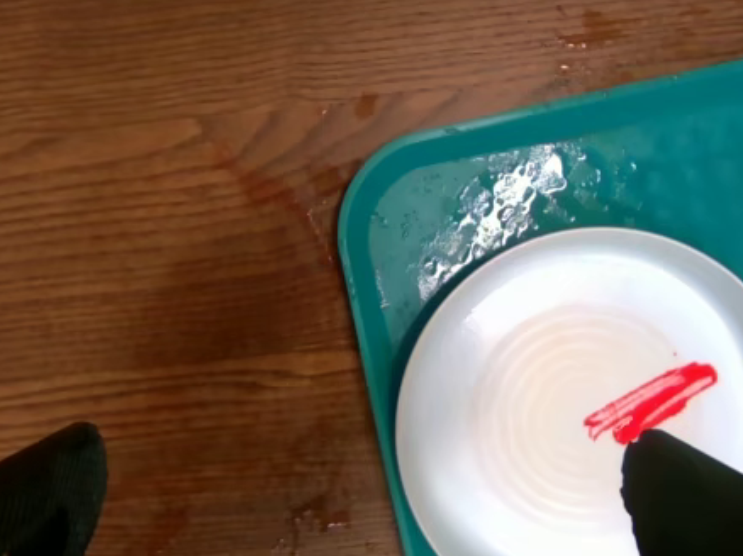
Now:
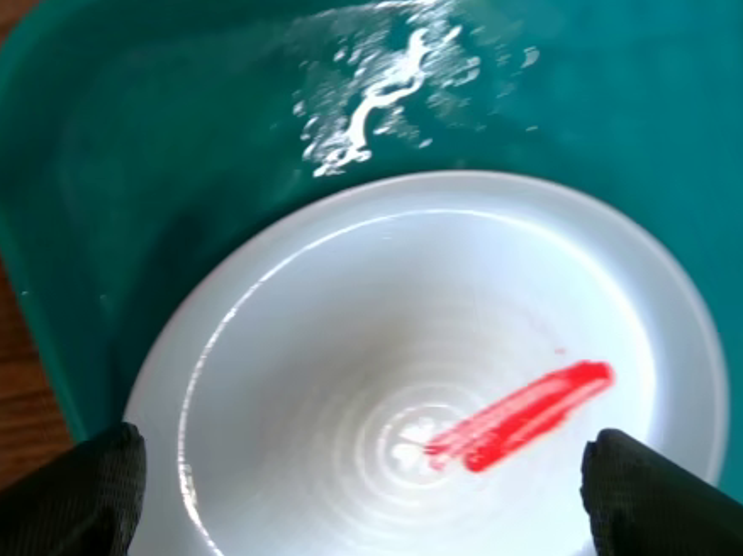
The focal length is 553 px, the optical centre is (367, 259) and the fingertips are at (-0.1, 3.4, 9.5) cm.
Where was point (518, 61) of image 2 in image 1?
[624, 171]
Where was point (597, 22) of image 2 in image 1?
[672, 147]
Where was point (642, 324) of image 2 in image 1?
[733, 337]
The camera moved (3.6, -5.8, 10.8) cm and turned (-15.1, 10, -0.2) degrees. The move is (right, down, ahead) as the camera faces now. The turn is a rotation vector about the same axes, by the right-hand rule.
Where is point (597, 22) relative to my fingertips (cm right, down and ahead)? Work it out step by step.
Same point in image 1: (672, 147)
Lens distortion: small, but the shift is too small to rely on once the turn is undone
Depth by eye: about 15.9 cm
Right of the camera = (x - centre x) * depth / focal length = (597 - 367) * 15.9 / 553 = 6.6 cm
Down from the camera = (y - centre y) * depth / focal length = (22 - 259) * 15.9 / 553 = -6.8 cm
From the fingertips = (right, down, depth) - fingertips = (6.6, -6.8, 15.9) - (-0.1, 3.4, 9.5) = (6.7, -10.2, 6.4) cm
If I closed now, would that point be between the fingertips? no
